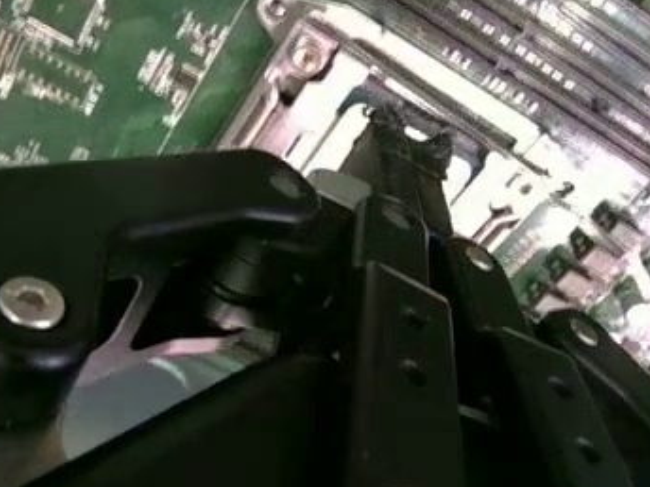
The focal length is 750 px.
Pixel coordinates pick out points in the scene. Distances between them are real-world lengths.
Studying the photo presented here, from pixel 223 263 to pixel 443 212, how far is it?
0.048 m

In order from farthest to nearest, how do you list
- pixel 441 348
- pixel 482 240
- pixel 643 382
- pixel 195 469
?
pixel 482 240, pixel 643 382, pixel 441 348, pixel 195 469

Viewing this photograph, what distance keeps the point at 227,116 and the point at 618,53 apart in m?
0.101

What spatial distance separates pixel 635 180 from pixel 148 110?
5.32 inches

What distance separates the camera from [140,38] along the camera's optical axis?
190 mm

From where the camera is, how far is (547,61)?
0.608ft

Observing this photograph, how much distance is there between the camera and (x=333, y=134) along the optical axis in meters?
0.194

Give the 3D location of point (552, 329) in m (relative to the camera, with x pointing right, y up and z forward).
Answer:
(0.035, -0.013, 0.116)

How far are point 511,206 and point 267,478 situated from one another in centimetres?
15.3

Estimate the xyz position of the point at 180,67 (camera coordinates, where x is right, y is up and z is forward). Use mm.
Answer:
(-37, 46, 194)

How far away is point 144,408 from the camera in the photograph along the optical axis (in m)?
0.236

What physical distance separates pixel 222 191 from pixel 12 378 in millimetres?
43

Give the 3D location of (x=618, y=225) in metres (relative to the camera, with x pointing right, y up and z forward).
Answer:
(0.083, 0.005, 0.211)

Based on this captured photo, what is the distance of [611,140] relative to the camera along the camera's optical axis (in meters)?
0.198

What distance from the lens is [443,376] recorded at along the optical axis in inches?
3.32

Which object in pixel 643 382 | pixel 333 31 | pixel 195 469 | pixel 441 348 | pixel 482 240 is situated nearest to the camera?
pixel 195 469

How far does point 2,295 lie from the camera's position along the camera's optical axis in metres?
0.072

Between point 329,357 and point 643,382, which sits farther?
point 643,382

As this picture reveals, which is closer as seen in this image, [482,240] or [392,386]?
[392,386]

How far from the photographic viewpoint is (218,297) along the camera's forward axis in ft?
0.354

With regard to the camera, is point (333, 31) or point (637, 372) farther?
point (333, 31)

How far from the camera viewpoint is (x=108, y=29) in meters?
0.189

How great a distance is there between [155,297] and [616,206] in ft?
0.498
